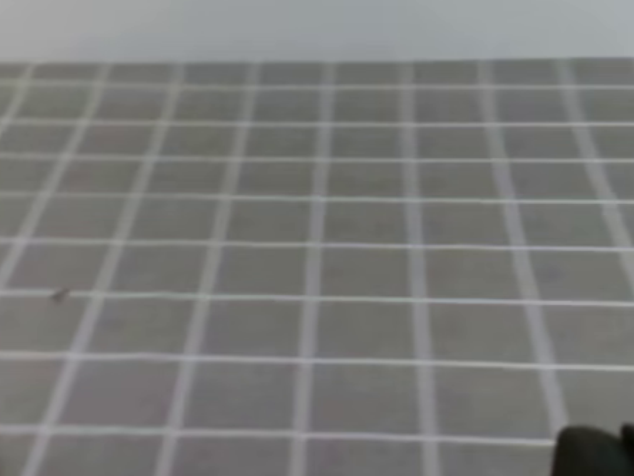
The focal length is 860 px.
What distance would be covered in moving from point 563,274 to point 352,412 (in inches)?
5.09

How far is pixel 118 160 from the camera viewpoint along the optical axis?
50.5cm

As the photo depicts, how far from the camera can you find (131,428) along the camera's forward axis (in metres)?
0.35

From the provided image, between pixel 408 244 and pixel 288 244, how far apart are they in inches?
2.40

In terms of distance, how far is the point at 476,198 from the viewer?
18.81 inches

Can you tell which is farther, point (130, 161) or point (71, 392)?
point (130, 161)

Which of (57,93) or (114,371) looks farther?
(57,93)

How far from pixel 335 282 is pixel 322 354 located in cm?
4.8

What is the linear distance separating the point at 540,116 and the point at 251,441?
0.28m

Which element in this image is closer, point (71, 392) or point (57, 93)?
point (71, 392)

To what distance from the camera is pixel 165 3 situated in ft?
1.88

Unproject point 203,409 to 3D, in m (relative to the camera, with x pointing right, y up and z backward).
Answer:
(-0.048, -0.073, -0.361)

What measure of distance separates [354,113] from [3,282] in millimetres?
239

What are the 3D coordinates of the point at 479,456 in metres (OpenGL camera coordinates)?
(0.063, -0.085, -0.339)

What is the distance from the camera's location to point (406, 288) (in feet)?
1.37

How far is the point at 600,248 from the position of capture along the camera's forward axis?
435 millimetres

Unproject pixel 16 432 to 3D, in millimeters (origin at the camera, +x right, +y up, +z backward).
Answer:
(-123, -79, -346)

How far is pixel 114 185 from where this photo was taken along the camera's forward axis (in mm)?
485

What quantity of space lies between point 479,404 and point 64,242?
0.741ft

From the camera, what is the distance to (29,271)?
0.43 m

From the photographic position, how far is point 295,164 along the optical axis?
1.645ft
